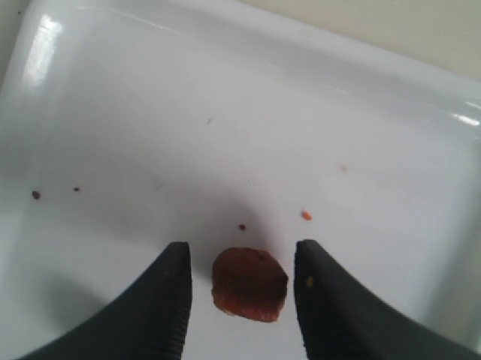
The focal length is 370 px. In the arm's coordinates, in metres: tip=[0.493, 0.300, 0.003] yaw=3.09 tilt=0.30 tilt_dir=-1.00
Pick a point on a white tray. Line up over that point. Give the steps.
White tray: pixel (198, 118)
Spot straight below the gripper: (244, 268)
Error right in the picture ~ -0.022 m
Error up in the picture ~ 0.049 m
Picture right, in the arm's axes = (cos(yaw), sin(yaw)) = (cos(3.09), sin(3.09)) = (-0.999, 0.052)
Picture up, in the arm's axes = (-sin(yaw), cos(yaw)) = (-0.052, -0.999)
Move = error right * picture right + error up * picture up = -0.022 * (-0.999, 0.052) + 0.049 * (-0.052, -0.999) = (0.019, -0.050) m
Goal = tip + move = (0.493, 0.300) + (0.019, -0.050) = (0.512, 0.250) m
Length of the move = sqrt(0.019**2 + (-0.050)**2) = 0.053 m
Lined up to begin with (within 0.02 m)? 0.053 >= 0.02, so no
